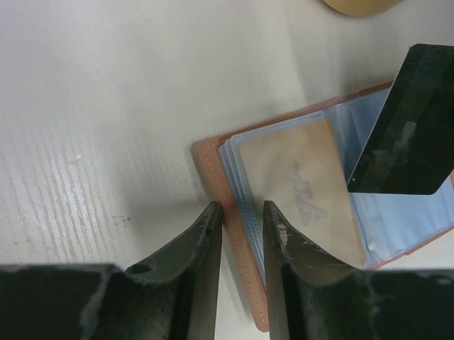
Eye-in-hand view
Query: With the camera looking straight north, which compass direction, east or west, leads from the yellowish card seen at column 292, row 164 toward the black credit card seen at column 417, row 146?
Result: east
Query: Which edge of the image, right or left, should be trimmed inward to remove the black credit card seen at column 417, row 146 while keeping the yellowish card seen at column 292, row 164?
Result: right
